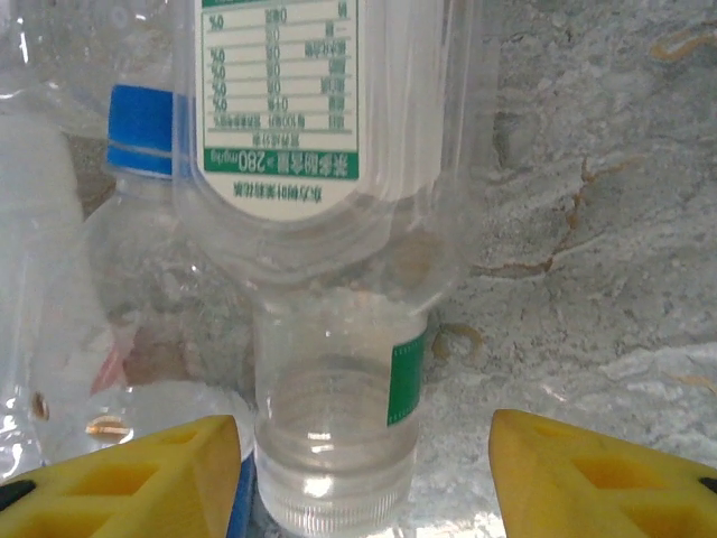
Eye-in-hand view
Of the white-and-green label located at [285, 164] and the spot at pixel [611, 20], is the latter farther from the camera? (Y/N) Y
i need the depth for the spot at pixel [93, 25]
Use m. Its depth is about 0.153 metres.
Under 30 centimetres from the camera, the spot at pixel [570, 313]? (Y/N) Y
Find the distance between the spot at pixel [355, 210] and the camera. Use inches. It's roughly 2.8 inches from the lens.
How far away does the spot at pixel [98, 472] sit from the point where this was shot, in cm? About 6.9 centimetres.
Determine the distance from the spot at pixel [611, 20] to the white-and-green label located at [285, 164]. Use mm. It comes to 83 millimetres.
